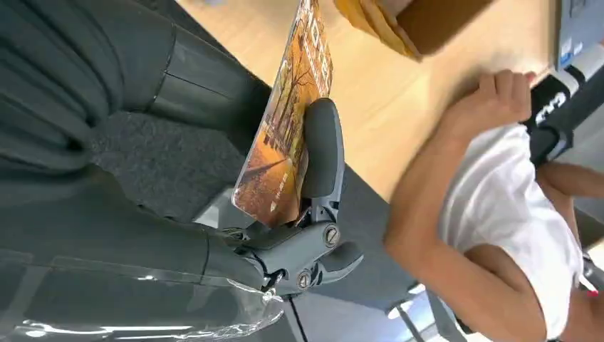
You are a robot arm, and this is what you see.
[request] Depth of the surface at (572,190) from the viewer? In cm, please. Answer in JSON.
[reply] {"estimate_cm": 85.9}
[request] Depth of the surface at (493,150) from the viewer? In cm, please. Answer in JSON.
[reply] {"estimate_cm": 70.0}
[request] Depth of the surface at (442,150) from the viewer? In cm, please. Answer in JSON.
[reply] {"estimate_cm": 49.7}
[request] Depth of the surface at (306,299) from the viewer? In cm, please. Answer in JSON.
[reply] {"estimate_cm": 248.5}
